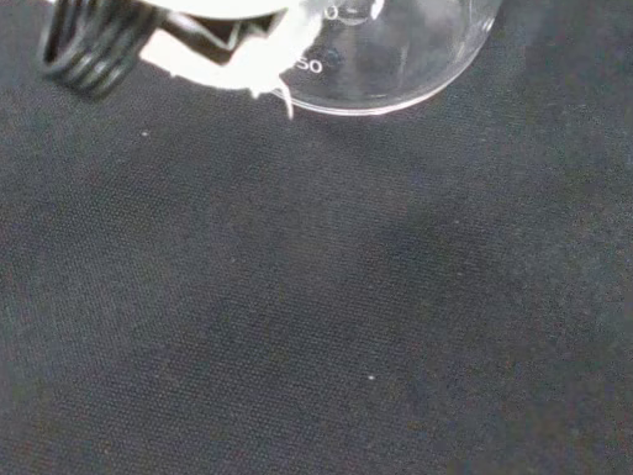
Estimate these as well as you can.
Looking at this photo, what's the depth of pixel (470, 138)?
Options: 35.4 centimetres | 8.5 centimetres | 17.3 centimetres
17.3 centimetres
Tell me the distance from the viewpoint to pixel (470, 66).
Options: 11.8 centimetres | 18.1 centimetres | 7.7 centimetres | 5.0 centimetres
18.1 centimetres
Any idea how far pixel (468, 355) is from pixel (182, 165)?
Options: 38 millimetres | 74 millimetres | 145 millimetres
74 millimetres
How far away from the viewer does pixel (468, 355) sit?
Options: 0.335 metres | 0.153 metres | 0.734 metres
0.153 metres
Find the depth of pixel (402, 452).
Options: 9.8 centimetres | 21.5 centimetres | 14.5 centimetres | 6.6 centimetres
14.5 centimetres
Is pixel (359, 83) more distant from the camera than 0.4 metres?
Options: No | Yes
No
